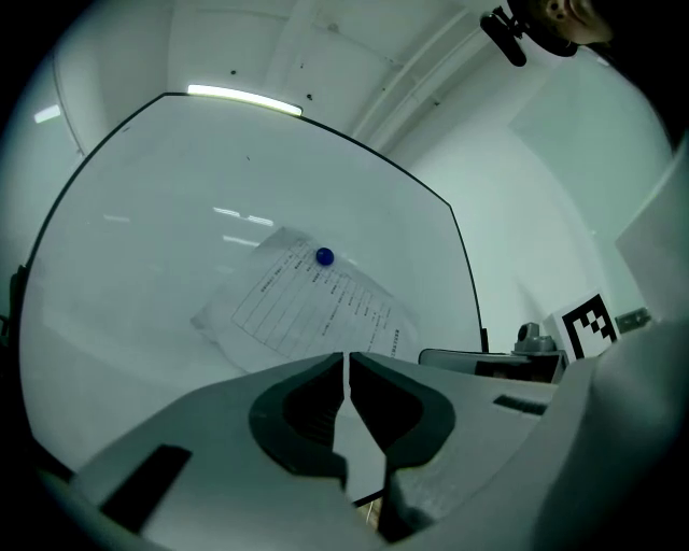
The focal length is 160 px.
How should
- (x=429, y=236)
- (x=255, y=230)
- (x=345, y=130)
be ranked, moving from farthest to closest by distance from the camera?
(x=345, y=130)
(x=429, y=236)
(x=255, y=230)

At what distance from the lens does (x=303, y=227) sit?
0.255m

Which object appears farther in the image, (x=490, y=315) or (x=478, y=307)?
(x=490, y=315)

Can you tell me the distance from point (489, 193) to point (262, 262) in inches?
57.00

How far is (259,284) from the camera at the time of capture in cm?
19.5

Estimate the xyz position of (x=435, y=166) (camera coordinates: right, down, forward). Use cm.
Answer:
(90.3, -109.2, 133.7)

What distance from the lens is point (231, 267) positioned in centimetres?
18.4

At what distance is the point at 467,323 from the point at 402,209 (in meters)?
0.412

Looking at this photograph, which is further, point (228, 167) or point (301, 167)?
point (301, 167)

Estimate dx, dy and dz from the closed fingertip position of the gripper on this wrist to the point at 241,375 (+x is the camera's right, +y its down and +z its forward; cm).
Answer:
(-12.7, 6.2, 4.0)

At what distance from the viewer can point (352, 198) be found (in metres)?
0.340

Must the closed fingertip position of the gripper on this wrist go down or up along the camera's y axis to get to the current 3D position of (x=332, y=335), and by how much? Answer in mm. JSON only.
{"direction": "down", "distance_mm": 32}

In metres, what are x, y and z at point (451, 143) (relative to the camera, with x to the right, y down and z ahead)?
(1.047, -1.298, 1.177)

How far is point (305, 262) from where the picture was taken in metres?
0.237

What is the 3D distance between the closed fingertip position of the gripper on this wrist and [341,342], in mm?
122

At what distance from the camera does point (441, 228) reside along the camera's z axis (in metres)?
0.535

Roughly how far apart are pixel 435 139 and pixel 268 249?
215.8 cm

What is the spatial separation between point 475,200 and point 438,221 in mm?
839

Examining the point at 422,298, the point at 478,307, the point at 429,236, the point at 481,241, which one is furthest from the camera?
the point at 481,241

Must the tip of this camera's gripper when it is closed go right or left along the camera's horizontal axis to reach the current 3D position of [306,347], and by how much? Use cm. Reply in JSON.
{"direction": "left", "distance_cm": 5.9}

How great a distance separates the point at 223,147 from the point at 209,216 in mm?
173

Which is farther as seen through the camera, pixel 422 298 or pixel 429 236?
pixel 429 236

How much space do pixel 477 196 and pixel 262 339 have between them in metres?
1.497

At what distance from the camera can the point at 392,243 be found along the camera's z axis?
35.5 centimetres

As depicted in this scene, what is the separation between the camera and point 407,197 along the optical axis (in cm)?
47.5

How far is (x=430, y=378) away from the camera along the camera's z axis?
63 mm

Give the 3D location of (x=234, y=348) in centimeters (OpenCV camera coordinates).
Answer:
(-12.8, 8.5, 15.6)
